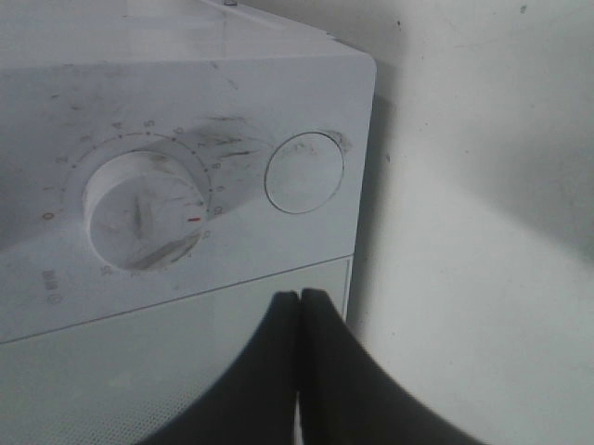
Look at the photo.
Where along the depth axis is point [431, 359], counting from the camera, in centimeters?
About 20.5 centimeters from the camera.
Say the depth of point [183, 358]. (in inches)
About 8.1 inches from the camera.
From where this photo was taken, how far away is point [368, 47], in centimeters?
21.5 centimeters or so.
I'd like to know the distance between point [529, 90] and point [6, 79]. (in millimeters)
Around 153 millimeters, point to point.
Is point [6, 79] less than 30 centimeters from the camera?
yes
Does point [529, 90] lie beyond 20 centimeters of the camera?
no
